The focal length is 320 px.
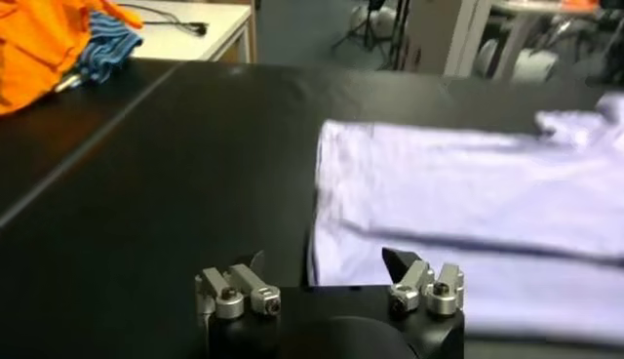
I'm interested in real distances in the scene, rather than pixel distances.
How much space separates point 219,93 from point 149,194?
26.2 centimetres

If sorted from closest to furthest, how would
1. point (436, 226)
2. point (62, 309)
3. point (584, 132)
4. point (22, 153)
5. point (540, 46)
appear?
1. point (62, 309)
2. point (436, 226)
3. point (22, 153)
4. point (584, 132)
5. point (540, 46)

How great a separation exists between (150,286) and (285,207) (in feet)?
0.479

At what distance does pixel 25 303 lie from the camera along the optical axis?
25.4 centimetres

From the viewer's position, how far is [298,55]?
3.096 m

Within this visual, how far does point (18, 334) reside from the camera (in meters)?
0.237

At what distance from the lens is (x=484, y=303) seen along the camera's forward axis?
0.854 feet

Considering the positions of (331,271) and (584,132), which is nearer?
(331,271)

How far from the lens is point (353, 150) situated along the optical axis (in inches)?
16.72

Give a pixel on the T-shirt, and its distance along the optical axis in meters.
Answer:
[468, 206], 0.351 meters

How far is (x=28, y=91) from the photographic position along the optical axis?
48.8 centimetres

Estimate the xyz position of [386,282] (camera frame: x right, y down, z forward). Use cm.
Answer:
(6.3, 8.7, 27.2)

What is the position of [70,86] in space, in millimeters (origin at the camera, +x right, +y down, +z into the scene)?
(-421, -163, 552)

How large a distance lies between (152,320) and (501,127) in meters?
0.527

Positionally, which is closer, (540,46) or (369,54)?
(540,46)

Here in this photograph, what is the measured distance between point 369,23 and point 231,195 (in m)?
3.307

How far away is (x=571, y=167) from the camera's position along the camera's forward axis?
0.419 meters

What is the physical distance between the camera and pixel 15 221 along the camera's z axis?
12.55 inches
